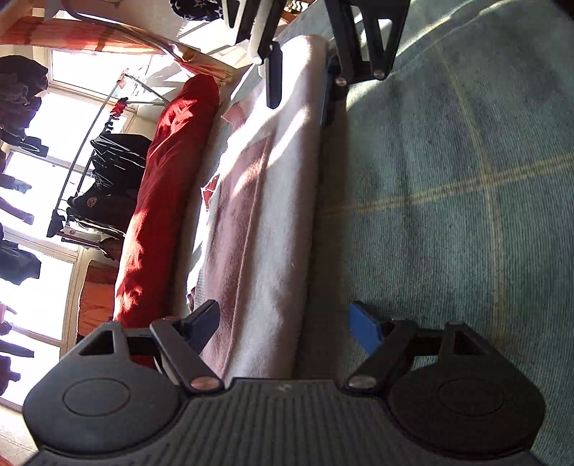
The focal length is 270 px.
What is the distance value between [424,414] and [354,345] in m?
0.10

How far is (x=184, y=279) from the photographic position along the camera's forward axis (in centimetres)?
51.0

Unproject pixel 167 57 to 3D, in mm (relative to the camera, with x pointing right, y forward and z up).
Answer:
(-887, 1530, 1402)

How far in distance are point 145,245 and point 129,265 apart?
79mm

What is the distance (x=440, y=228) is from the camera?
11.2 centimetres

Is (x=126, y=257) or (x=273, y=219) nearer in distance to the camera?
(x=273, y=219)

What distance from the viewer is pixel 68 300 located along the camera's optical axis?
1692 millimetres

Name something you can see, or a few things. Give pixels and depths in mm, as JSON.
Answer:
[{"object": "pale pink-and-white garment", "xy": [273, 215], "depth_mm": 224}, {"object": "green plaid bedspread", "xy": [448, 215], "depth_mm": 109}]

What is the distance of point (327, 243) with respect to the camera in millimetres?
176

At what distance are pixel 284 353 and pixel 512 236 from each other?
15.1 cm

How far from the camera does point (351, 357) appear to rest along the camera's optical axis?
0.445 ft

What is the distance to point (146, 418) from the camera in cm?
4.2

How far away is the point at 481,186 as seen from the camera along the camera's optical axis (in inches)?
3.78

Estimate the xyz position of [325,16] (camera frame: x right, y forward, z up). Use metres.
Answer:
(0.068, 0.323, 0.375)

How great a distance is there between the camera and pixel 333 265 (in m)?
0.17

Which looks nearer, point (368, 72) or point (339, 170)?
point (368, 72)

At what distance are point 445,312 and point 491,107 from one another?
10.6 centimetres

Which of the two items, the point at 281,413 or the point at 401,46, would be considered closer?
the point at 281,413
